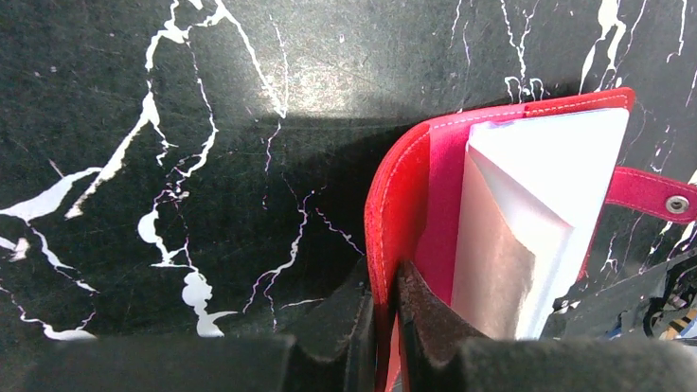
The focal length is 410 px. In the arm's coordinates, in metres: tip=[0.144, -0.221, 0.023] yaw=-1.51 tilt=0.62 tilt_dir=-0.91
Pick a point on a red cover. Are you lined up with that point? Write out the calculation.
Red cover: pixel (416, 188)
Going straight down, the gripper lands at: (374, 251)
Offset right in the picture ≈ 0.011 m
Offset up in the picture ≈ 0.029 m
Picture right, in the arm's axes = (cos(yaw), sin(yaw)) = (cos(-1.51), sin(-1.51)) = (0.061, -0.998)
Picture up, in the arm's axes = (-sin(yaw), cos(yaw)) = (0.998, 0.061)
Move = offset right * picture right + offset up * picture up = 0.011 * (0.061, -0.998) + 0.029 * (0.998, 0.061) = (0.030, -0.009) m
Goal = tip + move = (0.144, -0.221) + (0.030, -0.009) = (0.174, -0.230) m
Length of the move = sqrt(0.030^2 + (-0.009)^2) = 0.031 m
Lined up (within 0.02 m)? 0.031 >= 0.02, so no
